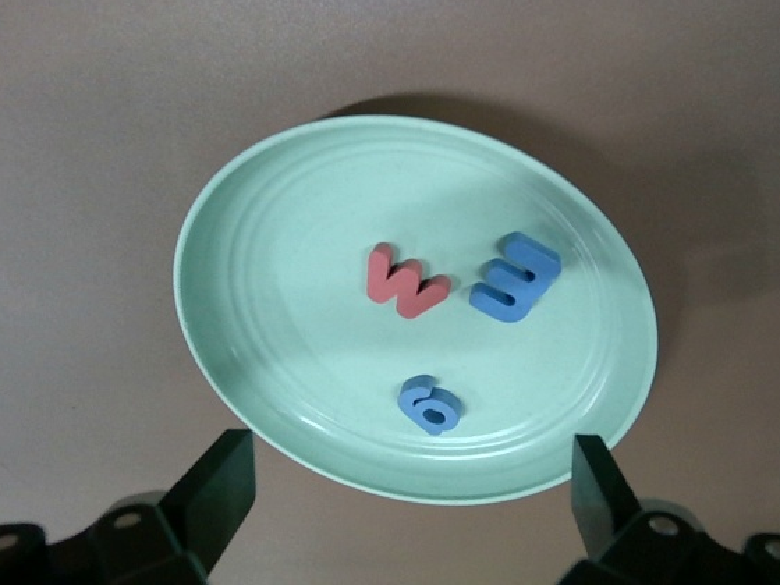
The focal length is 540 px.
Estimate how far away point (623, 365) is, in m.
0.220
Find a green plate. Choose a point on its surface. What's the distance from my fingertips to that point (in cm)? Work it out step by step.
Where the fingertips would meet: pixel (414, 460), depth ≈ 16.4 cm
Green plate: pixel (307, 358), depth ≈ 26.6 cm
Ahead = object depth − fingertip depth = 26.6 − 16.4 = 10.2 cm
Right of the fingertips ≈ -6.0 cm
Down from the fingertips ≈ -1.2 cm
Straight-line distance = √(ahead² + right² + down²) = √(10.2² + (-6.0)² + (-1.2)²) = 11.9 cm
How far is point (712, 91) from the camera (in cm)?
17.8
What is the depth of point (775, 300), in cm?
21.4
